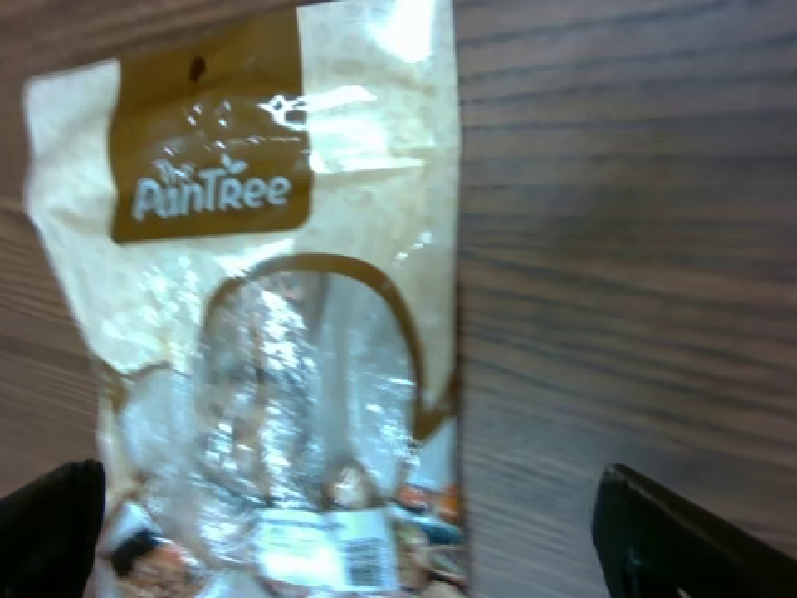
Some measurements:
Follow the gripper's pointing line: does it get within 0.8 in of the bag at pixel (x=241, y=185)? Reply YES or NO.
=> NO
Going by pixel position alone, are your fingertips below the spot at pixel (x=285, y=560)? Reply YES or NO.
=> NO
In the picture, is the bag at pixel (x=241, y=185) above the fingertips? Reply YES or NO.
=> YES
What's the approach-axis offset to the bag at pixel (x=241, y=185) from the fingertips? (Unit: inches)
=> around 4 in
